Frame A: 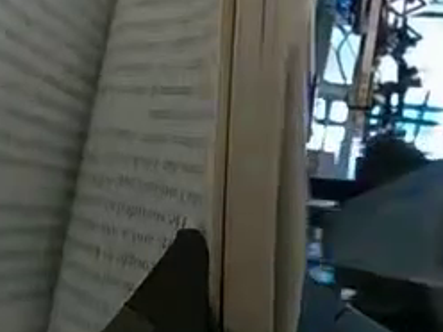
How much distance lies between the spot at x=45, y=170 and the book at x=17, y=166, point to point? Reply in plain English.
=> About 1.2 cm.
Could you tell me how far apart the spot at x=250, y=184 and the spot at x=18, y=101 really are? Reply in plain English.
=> ~8.5 cm
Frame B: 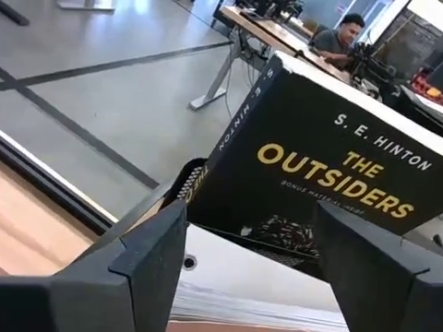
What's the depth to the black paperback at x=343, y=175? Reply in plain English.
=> About 16.4 cm.
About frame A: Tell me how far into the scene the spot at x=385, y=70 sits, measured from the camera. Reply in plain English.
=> About 325.3 cm.
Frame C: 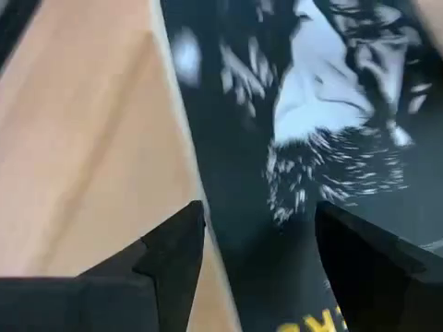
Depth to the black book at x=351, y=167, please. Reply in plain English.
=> Depth: 12.8 cm.
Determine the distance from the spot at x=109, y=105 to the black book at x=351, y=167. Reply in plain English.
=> I get 12.6 cm.
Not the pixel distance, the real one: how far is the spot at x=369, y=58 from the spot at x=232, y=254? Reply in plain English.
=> About 11.3 cm apart.
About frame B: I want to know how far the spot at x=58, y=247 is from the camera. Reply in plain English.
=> 38.7 cm or so.
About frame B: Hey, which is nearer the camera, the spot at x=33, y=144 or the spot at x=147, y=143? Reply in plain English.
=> That's the spot at x=33, y=144.
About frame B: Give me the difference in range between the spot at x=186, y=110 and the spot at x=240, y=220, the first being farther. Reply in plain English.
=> The spot at x=186, y=110 sits 218.9 cm further back.
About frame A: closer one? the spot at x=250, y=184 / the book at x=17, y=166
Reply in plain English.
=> I'd say the spot at x=250, y=184.
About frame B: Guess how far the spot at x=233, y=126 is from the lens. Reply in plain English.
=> Depth: 15.1 cm.
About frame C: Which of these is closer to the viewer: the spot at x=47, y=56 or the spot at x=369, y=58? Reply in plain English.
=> That's the spot at x=369, y=58.
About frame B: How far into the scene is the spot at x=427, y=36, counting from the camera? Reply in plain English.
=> 287.1 cm from the camera.
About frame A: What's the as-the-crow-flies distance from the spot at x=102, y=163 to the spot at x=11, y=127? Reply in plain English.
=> Close to 2.9 cm.
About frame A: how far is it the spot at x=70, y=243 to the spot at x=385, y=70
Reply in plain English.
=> That's roughly 327.6 cm.
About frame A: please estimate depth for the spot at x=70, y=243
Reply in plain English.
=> Estimated at 15.8 cm.
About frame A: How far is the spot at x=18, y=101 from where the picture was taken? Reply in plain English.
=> 13.7 cm.
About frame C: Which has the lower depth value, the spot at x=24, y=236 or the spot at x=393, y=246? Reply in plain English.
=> That would be the spot at x=393, y=246.
